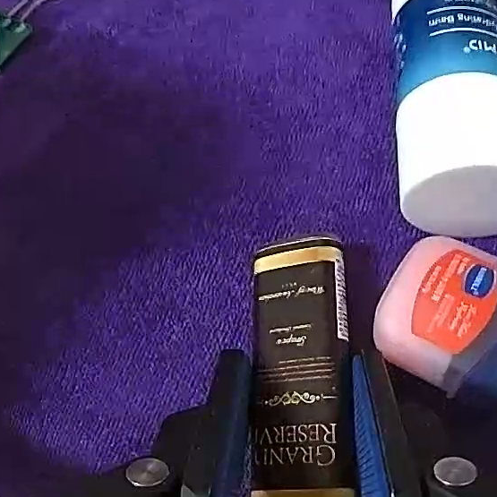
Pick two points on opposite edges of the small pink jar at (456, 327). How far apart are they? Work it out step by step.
Real size ≈ 3.2 cm
Opposite edges: (427, 384), (495, 255)
Size in pixels = √((495 − 427)² + (384 − 255)²) = 146 px
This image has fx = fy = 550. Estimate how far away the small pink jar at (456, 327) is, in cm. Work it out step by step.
Depth = focal length × real size / size in pixels = 550 × 3.2 / 146 = 12.1 cm
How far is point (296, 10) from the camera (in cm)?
18.5
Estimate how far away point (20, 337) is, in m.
0.140
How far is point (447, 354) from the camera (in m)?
0.109
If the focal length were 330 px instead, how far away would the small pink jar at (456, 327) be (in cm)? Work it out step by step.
Depth = focal length × real size / size in pixels = 330 × 3.2 / 146 = 7.2 cm
